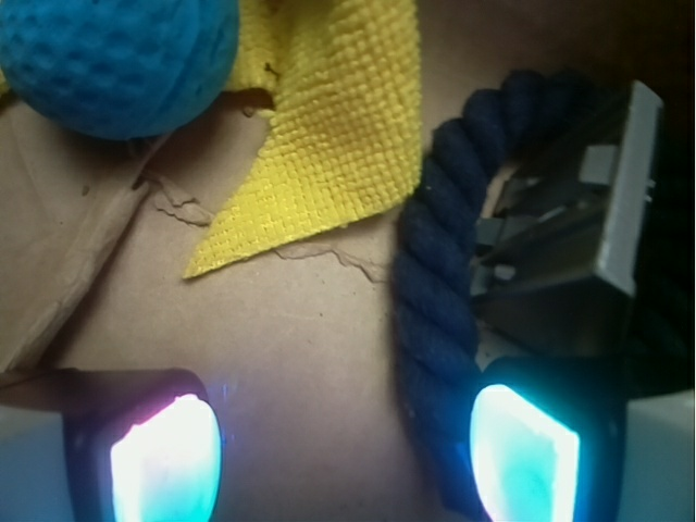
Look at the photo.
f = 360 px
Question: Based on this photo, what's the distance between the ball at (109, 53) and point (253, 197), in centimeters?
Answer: 3.7 cm

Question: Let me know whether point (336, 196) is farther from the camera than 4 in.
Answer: No

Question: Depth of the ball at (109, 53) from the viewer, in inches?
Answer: 1.9 in

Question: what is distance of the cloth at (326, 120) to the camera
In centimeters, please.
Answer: 6.9 cm

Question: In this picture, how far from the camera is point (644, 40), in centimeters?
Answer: 8.7 cm

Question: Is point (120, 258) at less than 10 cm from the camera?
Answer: Yes

